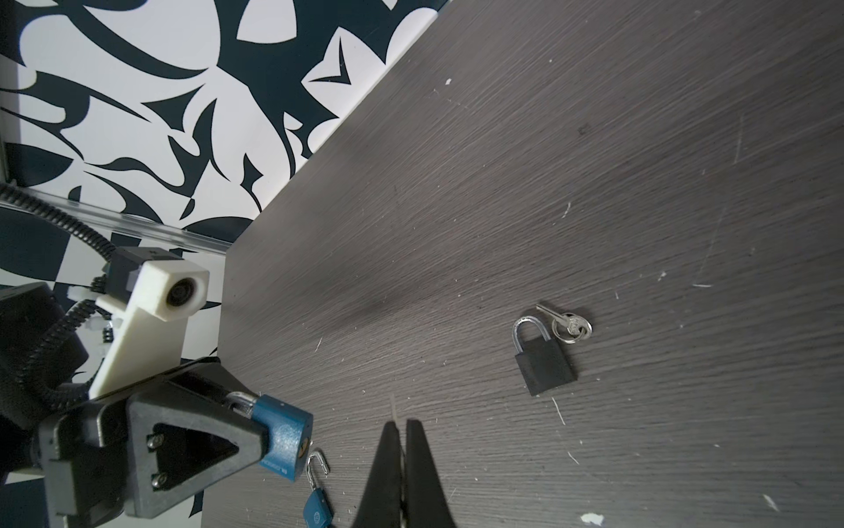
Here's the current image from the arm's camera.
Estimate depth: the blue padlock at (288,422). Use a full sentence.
From where the picture was taken, the blue padlock at (288,422) is about 16.9 centimetres away.

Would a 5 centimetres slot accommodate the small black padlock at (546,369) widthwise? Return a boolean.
true

